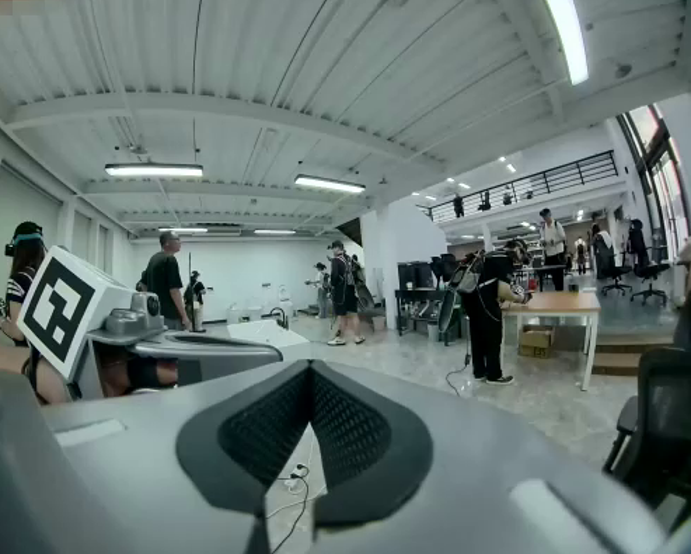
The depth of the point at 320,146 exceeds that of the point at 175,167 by 0.7 metres.
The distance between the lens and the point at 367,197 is 4.4 metres.
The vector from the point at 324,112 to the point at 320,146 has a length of 0.6 metres.
